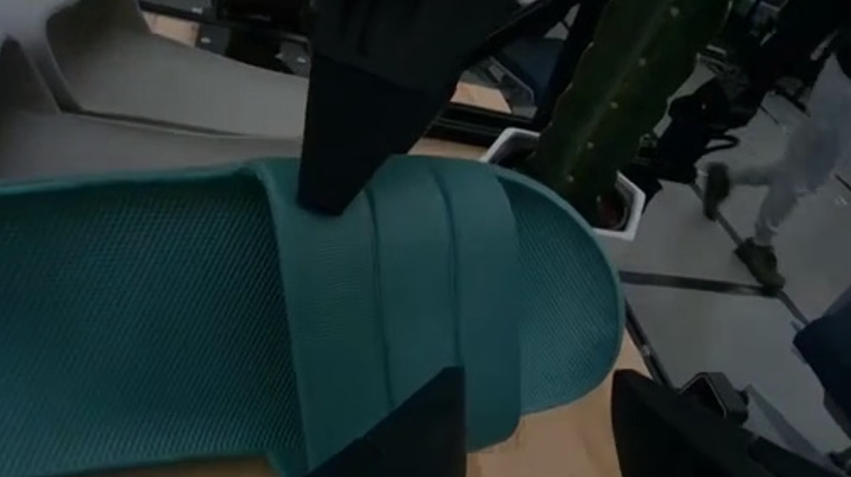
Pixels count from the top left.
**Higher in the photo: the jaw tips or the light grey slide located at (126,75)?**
the light grey slide located at (126,75)

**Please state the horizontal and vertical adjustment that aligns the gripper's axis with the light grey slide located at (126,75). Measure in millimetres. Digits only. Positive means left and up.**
[197, 70]

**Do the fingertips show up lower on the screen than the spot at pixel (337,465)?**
no

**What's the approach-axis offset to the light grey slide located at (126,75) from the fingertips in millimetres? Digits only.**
203

